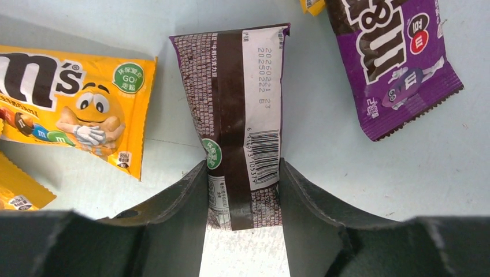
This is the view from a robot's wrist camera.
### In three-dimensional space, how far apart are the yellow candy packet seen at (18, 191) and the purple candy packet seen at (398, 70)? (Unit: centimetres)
21.3

